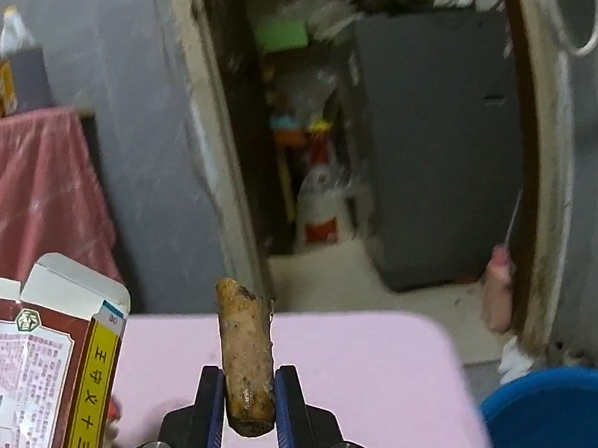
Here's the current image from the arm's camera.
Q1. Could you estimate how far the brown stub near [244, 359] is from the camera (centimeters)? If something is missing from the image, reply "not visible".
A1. Measured from the camera, the brown stub near [244, 359] is 12.1 cm away.

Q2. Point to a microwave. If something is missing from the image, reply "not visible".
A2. not visible

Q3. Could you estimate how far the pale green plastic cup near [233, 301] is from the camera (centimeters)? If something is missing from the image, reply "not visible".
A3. not visible

